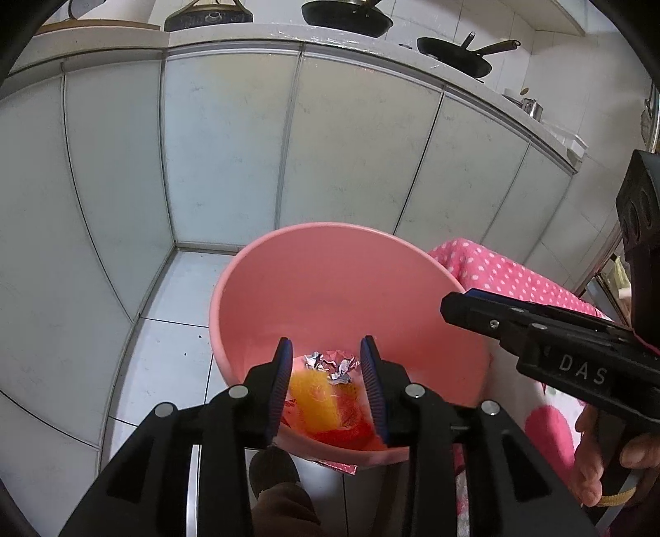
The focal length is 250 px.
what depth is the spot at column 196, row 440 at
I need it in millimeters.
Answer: 65 mm.
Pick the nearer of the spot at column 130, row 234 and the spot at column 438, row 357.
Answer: The spot at column 438, row 357.
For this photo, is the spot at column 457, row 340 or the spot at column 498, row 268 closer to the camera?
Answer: The spot at column 457, row 340.
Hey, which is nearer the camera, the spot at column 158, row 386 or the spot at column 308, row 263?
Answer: The spot at column 308, row 263.
